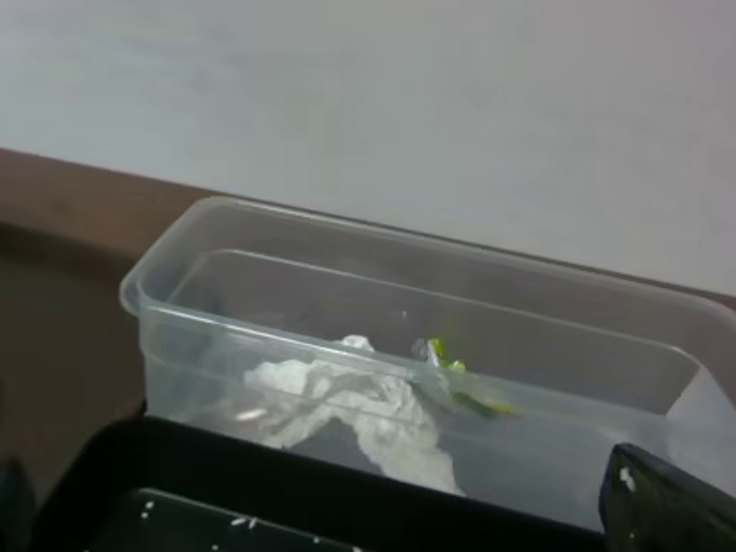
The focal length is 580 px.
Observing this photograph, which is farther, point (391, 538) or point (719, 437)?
point (391, 538)

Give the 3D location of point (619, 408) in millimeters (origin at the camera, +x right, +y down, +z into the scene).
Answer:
(103, 55, 249)

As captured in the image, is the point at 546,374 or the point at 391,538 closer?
the point at 391,538

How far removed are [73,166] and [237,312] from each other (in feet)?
1.224

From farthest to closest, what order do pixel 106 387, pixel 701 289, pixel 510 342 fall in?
pixel 701 289, pixel 510 342, pixel 106 387

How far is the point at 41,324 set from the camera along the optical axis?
0.360 metres

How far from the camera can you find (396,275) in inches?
14.06

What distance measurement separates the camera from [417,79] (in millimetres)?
549

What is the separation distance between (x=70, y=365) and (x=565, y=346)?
0.996ft

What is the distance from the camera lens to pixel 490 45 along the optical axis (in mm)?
531

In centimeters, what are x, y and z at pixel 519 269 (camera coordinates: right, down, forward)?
(8.8, -0.4, 35.2)

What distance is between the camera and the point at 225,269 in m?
0.344

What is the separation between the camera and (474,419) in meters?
0.255

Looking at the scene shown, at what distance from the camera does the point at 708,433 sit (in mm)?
247

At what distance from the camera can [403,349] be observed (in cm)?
37.5

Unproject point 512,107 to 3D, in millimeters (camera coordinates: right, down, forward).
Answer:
(131, -155, 553)

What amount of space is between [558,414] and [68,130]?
0.579 metres

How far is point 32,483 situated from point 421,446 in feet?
0.611

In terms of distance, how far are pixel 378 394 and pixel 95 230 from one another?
0.357m

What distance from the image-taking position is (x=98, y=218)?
1.693 ft

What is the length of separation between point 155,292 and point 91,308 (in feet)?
0.505

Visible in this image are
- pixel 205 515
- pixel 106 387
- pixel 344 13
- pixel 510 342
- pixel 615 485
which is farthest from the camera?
pixel 344 13

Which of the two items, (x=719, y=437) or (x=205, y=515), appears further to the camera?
(x=205, y=515)
